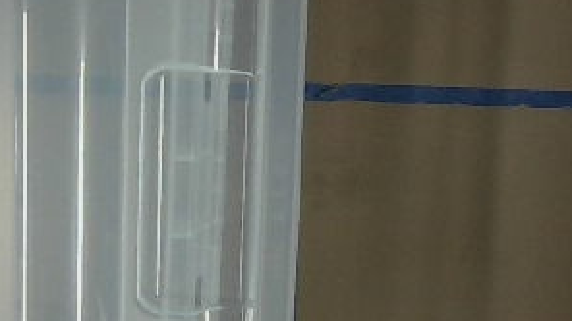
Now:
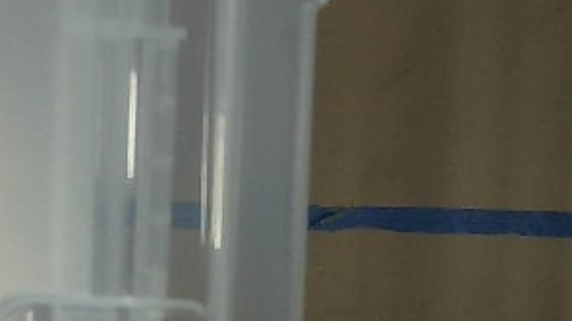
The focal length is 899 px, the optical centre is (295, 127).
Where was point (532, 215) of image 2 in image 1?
[472, 91]
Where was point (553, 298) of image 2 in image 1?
[487, 151]
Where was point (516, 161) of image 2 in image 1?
[460, 51]
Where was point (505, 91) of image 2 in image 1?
[452, 1]
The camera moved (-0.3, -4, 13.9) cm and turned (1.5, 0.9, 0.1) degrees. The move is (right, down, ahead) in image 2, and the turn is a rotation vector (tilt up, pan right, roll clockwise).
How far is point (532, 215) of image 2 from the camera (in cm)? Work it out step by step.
Same point in image 1: (472, 91)
Lens distortion: small
With the camera's turn undone = (472, 91) rotated by (-1.5, -0.9, -0.1) degrees = (457, 114)
Shift in y = 114 - 215 = -101 px
Pixels from centre = 114 - 127 = -13 px
Depth = (focal length · move down - pixels from centre · move ahead) / shift = (899 · (-4) - (-13) · 13.9) / (-101) = (-3596 - (-180.7)) / (-101) = -3415.3 / (-101) = 33.8 cm
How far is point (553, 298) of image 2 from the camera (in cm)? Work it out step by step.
Same point in image 1: (487, 151)
Lens distortion: small
With the camera's turn undone = (487, 151) rotated by (-1.5, -0.9, -0.1) degrees = (473, 174)
Shift in y = 174 - 298 = -124 px
Pixels from centre = 174 - 127 = 47 px
Depth = (focal length · move down - pixels from centre · move ahead) / shift = (899 · (-4) - 47 · 13.9) / (-124) = (-3596 - 653.3) / (-124) = -4249.3 / (-124) = 34.3 cm
